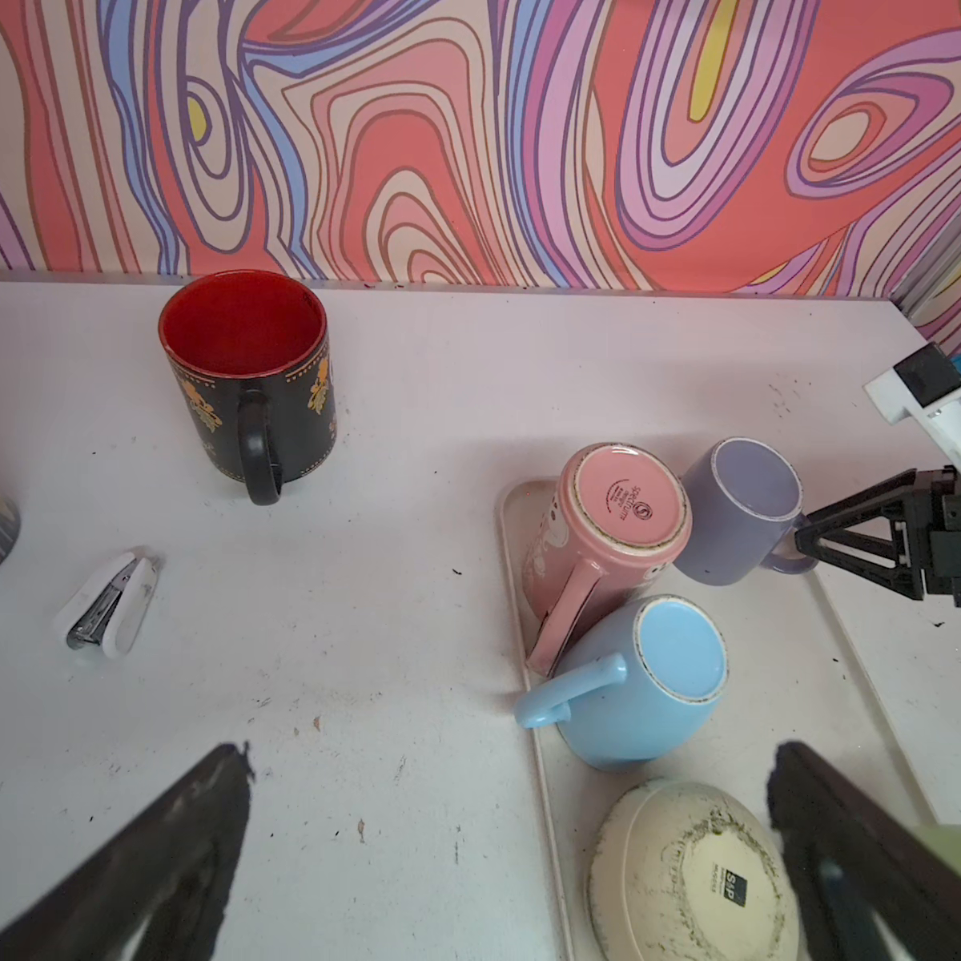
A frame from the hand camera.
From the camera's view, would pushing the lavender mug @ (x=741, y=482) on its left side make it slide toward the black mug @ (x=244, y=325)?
no
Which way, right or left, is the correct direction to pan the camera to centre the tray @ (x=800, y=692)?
right
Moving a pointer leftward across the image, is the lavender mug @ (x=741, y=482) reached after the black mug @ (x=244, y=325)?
no
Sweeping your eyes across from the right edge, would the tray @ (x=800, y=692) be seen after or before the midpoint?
before
